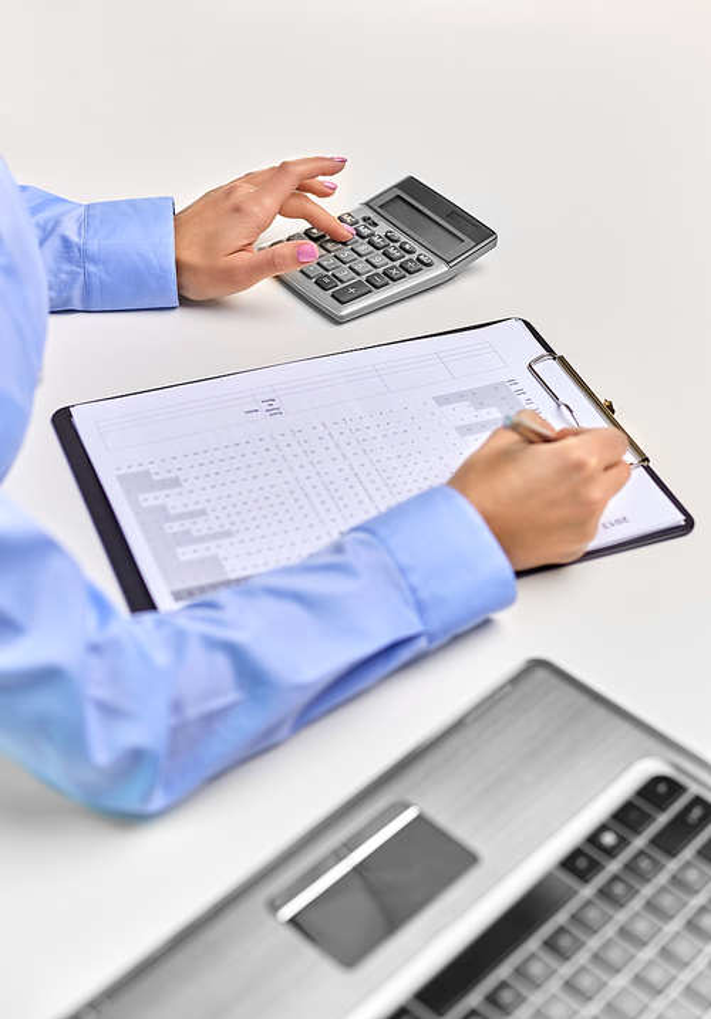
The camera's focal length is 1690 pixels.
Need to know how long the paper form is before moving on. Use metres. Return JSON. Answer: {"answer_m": 0.271}
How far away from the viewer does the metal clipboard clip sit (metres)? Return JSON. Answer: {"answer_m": 0.974}
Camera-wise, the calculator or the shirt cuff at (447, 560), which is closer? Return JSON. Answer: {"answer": "shirt cuff"}
